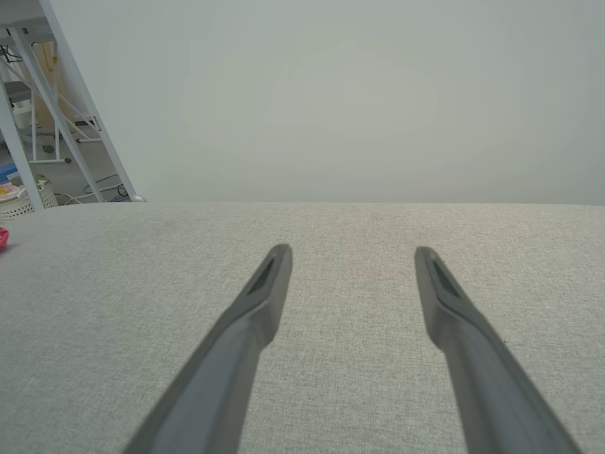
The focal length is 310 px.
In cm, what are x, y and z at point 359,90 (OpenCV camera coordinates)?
(10.6, -25.5, 56.4)

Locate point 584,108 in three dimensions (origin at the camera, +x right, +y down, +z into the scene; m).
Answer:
(0.488, -0.207, 0.467)

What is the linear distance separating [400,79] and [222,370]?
0.583m

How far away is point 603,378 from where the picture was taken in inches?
7.28

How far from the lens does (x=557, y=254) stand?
0.293m

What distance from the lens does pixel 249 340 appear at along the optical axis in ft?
0.247

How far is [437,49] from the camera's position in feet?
1.604

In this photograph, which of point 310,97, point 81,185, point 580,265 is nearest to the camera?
point 580,265

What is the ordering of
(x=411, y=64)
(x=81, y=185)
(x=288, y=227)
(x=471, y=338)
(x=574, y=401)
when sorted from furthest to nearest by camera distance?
1. (x=81, y=185)
2. (x=411, y=64)
3. (x=288, y=227)
4. (x=574, y=401)
5. (x=471, y=338)

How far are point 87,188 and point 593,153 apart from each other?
6.664 ft

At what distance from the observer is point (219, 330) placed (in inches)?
2.97

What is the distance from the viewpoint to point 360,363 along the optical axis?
0.748 feet

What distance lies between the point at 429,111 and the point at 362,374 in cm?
49.7

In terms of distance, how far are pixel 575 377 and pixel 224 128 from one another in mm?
694

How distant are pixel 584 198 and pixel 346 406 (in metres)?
0.662

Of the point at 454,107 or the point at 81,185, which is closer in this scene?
the point at 454,107

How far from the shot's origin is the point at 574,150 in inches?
19.97

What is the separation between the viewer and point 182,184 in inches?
32.21

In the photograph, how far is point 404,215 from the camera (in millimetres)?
400

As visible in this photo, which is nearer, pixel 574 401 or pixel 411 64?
pixel 574 401

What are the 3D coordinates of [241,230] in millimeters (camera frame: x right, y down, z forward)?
(-78, 4, 414)

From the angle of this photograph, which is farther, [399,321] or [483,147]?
[483,147]

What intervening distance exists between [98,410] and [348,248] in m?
0.251
